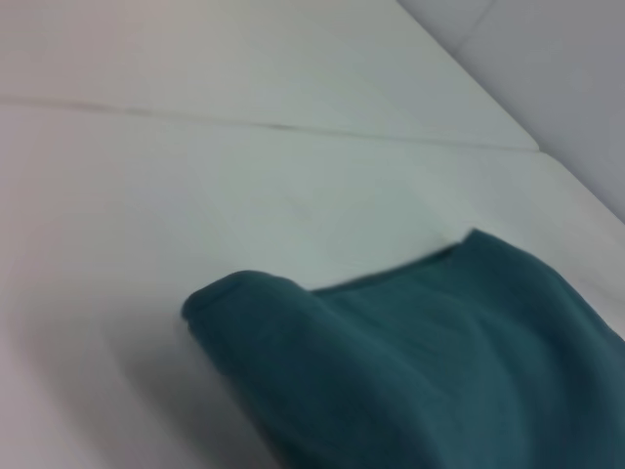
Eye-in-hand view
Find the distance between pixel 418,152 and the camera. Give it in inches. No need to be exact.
Around 20 inches
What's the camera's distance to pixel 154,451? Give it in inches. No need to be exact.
Around 8 inches
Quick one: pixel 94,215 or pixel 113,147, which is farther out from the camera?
Pixel 113,147
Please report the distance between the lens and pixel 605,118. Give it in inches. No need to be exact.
Around 28 inches
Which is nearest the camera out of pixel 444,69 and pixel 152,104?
Pixel 152,104
